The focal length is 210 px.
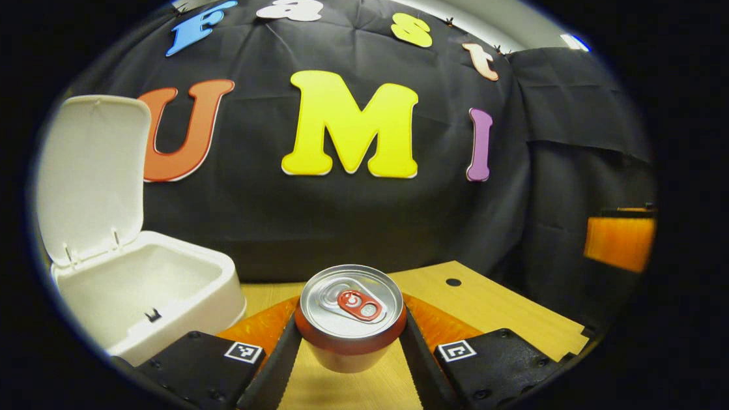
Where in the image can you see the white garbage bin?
(147, 294)

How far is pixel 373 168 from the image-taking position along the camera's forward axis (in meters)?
0.52

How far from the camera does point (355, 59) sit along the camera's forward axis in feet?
1.51

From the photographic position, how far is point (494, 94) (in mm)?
649

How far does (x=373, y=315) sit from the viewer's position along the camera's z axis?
101 millimetres

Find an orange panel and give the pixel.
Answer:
(619, 239)

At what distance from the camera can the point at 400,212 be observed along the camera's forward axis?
0.58 m

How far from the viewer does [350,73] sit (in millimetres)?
461

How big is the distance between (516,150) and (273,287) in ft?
3.63

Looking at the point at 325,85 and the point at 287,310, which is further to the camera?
the point at 325,85

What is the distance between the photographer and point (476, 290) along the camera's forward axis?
20.50 inches

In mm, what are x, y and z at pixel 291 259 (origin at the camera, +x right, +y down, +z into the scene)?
(-186, 159, 492)

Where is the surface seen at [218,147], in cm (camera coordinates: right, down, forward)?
(-32.7, -15.1, 37.0)

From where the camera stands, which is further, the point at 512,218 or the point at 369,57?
the point at 512,218

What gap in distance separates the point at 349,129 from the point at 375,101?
124 mm

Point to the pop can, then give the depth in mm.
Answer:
[352,311], 102 mm

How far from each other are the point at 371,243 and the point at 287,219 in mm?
244

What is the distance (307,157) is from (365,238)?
28.6 centimetres

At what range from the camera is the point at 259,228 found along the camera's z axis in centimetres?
43.6

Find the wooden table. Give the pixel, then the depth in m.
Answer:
(499, 304), 0.437 m

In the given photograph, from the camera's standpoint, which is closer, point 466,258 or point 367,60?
point 367,60
